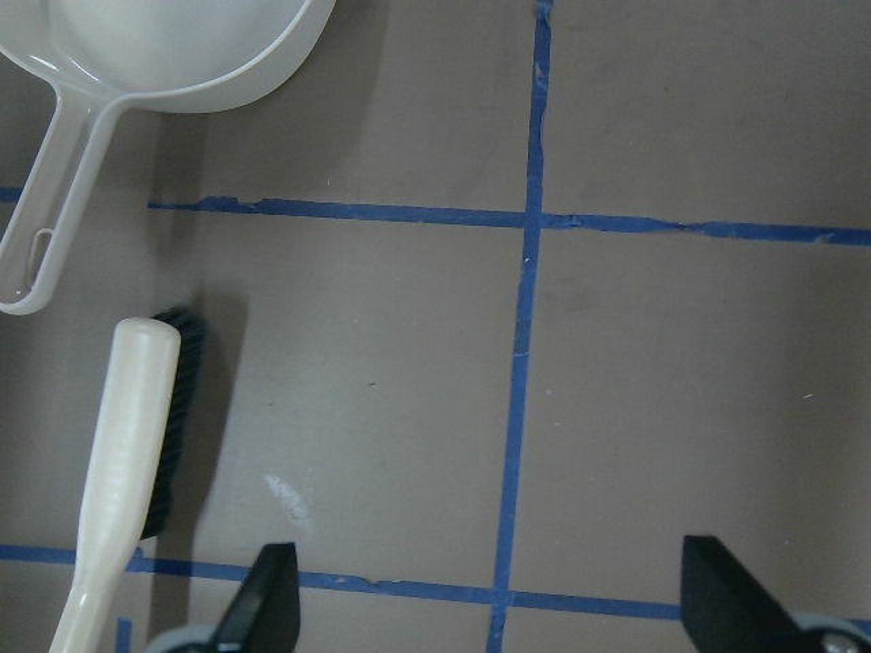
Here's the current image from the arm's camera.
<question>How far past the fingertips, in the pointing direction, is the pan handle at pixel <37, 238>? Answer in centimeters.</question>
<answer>Looks like 18.7 centimeters.</answer>
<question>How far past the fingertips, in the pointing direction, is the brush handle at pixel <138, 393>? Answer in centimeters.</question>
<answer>Looks like 20.0 centimeters.</answer>
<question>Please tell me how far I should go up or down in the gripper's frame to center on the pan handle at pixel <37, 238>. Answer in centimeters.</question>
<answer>Go 8.4 centimeters up.</answer>
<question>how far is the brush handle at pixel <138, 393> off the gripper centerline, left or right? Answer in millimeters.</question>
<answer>That's 183 millimeters left.</answer>
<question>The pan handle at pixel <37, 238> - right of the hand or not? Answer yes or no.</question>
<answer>No.</answer>
